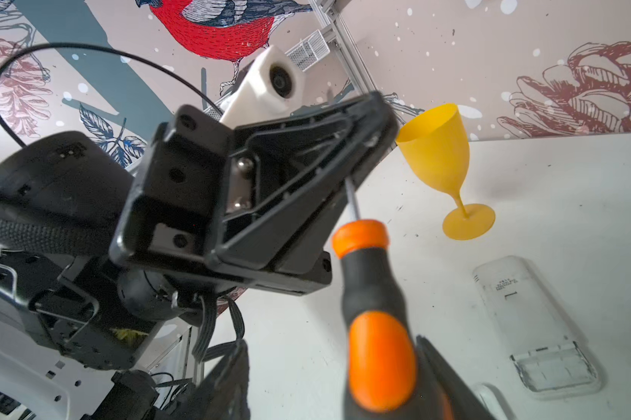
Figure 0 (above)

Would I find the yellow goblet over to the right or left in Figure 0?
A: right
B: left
A

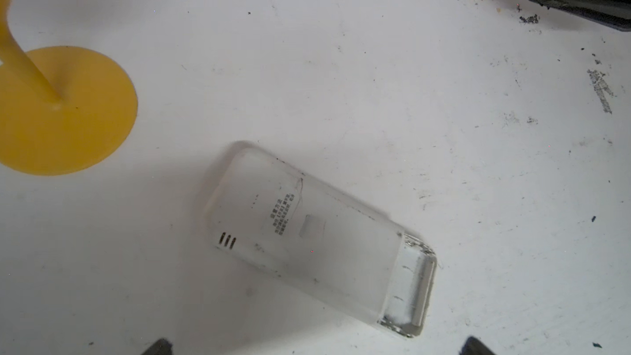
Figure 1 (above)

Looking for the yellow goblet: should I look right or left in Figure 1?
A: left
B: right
A

